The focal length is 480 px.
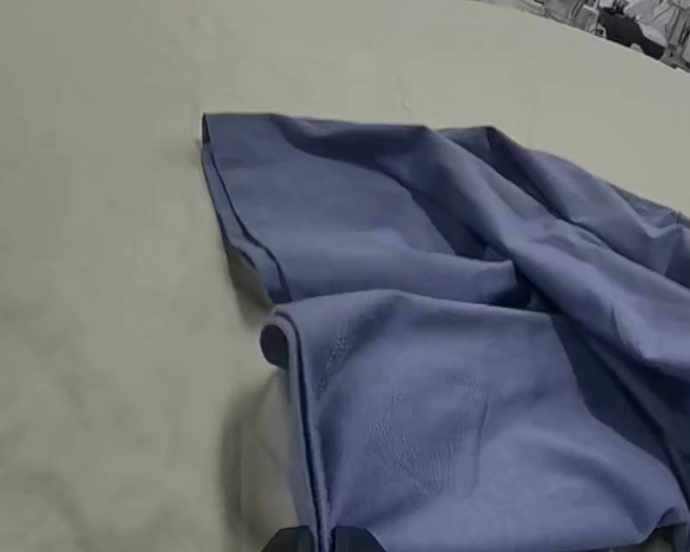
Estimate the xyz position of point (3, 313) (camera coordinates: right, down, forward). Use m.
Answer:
(-0.152, 0.013, 0.179)

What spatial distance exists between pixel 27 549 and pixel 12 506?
0.056 feet

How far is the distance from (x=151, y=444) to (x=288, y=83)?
1.034ft

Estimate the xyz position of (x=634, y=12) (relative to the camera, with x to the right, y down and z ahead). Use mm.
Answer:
(2887, -2699, 3808)

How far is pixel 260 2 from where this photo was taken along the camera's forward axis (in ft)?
1.857

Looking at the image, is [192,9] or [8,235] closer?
[8,235]

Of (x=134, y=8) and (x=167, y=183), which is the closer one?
(x=167, y=183)

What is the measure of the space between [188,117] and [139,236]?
5.11 inches

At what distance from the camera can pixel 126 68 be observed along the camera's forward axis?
369 mm

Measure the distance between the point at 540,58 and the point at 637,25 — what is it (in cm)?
458.8

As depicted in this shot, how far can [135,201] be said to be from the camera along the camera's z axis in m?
0.244

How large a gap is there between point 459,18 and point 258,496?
29.61 inches

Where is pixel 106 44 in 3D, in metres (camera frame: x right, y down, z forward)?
(-0.234, -0.239, 0.411)

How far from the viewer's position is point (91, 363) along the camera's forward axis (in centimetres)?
17.2

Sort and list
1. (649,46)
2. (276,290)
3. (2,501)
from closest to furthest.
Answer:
(2,501), (276,290), (649,46)

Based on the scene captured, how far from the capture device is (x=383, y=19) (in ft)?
1.905

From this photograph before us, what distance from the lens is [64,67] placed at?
0.363m

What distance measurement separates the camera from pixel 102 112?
310 mm

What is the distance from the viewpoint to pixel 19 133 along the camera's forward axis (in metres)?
0.278

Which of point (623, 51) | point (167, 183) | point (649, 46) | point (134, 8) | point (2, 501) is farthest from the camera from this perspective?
point (649, 46)

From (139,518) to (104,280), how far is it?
0.112 metres

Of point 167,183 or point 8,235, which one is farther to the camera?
point 167,183

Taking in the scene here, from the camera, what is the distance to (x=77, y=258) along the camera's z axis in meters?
0.208
